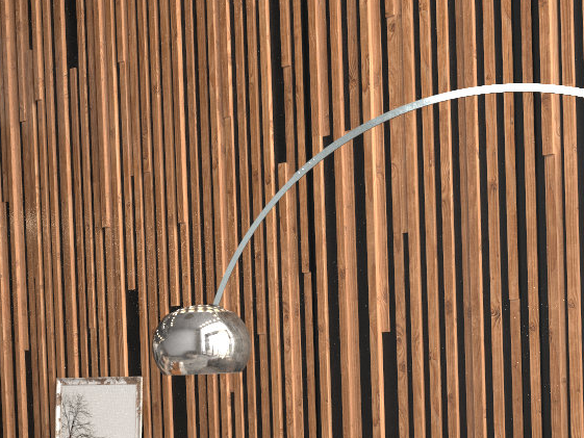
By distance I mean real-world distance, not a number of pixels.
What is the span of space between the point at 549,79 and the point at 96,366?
3.01 metres

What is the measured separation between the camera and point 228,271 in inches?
115

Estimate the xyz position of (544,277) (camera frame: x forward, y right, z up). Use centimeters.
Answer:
(394, 107, -25)

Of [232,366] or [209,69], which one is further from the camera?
[209,69]

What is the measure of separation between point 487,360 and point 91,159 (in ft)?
9.08

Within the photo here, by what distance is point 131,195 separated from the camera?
536 centimetres

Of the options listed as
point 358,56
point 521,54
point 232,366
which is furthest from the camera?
point 358,56

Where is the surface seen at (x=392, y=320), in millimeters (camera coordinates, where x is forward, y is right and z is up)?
(4318, 477, -480)

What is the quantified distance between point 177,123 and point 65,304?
1.37 metres

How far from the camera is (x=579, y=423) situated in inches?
148

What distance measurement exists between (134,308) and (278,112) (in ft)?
4.64

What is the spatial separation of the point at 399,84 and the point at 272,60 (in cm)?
77

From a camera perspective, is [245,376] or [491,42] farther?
[245,376]

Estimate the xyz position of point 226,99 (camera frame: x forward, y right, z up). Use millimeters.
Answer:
(4985, -350, 619)

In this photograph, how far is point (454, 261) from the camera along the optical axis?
417 cm

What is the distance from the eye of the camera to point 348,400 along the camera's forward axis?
4370 mm

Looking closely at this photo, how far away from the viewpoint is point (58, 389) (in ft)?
18.1

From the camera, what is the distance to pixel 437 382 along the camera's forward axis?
4.13m

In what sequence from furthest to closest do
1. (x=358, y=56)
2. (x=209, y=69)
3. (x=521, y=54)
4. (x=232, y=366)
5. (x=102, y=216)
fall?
(x=102, y=216) > (x=209, y=69) > (x=358, y=56) > (x=521, y=54) > (x=232, y=366)

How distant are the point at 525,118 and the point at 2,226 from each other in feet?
11.5

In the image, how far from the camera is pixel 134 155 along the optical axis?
535 centimetres

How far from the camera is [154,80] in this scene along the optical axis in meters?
5.30

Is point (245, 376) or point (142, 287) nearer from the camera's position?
point (245, 376)
